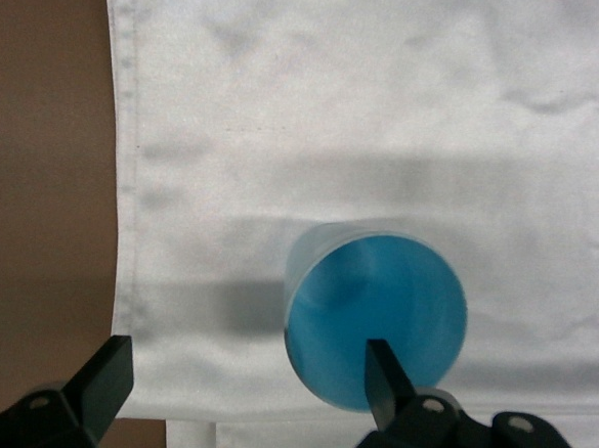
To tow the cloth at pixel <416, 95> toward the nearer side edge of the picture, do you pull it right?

Yes

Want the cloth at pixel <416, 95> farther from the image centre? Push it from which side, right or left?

Left

